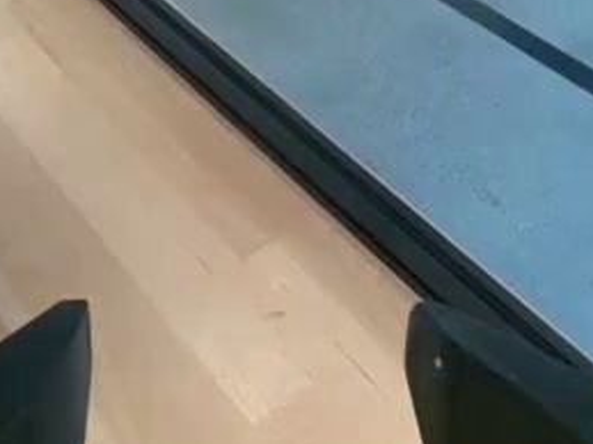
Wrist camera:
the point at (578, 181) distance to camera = 1.71 metres
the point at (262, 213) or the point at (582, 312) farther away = the point at (582, 312)
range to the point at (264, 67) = 1.86 metres
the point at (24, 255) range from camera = 0.35 metres
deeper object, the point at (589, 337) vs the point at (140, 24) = the point at (589, 337)
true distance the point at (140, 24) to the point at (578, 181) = 1.43 metres
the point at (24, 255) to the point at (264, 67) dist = 1.56 metres
